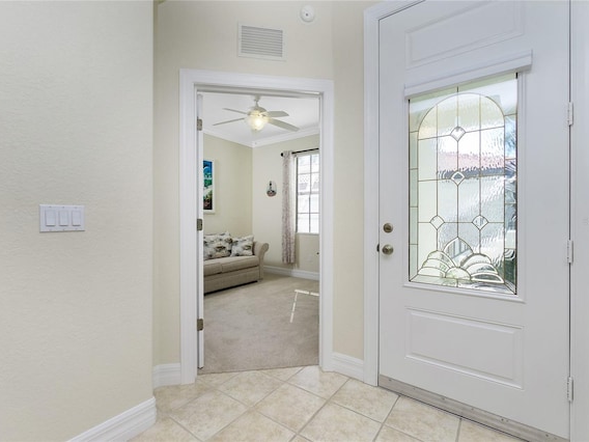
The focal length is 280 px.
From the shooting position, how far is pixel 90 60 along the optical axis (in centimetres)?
128

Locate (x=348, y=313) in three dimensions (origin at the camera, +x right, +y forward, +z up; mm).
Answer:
(389, 1979, -665)

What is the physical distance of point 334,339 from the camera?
2046 millimetres

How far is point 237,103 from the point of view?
396 cm

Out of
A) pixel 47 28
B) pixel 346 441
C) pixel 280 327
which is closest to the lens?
pixel 47 28

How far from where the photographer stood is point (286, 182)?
216 inches

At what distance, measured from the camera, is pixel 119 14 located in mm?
1374

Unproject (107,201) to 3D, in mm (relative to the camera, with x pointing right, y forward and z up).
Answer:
(-925, 1338, 94)

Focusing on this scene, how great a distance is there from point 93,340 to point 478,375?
2.01 meters

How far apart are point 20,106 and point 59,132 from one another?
0.14 meters

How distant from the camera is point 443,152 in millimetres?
1649

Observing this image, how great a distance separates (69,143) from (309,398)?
190 centimetres

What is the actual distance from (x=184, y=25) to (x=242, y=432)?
254cm

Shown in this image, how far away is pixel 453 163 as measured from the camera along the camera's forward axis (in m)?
1.62

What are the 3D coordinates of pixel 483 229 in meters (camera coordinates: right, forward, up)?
(1.05, 1.55, -0.05)

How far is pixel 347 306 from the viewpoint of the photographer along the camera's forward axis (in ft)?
6.50

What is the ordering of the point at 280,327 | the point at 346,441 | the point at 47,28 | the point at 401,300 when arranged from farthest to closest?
the point at 280,327 → the point at 401,300 → the point at 346,441 → the point at 47,28

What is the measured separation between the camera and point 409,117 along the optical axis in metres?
1.74

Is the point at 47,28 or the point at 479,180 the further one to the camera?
the point at 479,180

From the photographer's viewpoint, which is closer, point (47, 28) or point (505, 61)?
point (47, 28)

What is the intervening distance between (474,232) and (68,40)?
223 cm

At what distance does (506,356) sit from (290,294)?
302 cm

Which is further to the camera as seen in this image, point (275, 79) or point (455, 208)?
point (275, 79)
